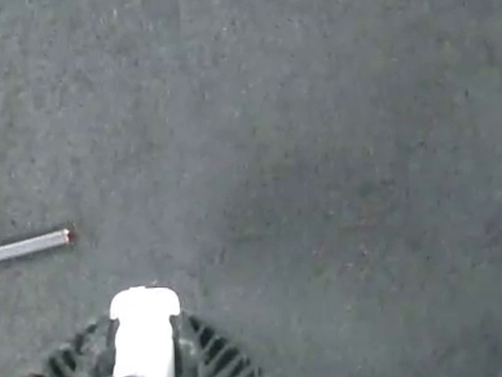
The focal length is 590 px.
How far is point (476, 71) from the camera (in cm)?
17.8
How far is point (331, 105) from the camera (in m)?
0.18
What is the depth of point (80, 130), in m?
0.17
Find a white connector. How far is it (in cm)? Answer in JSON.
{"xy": [144, 311], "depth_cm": 12.4}
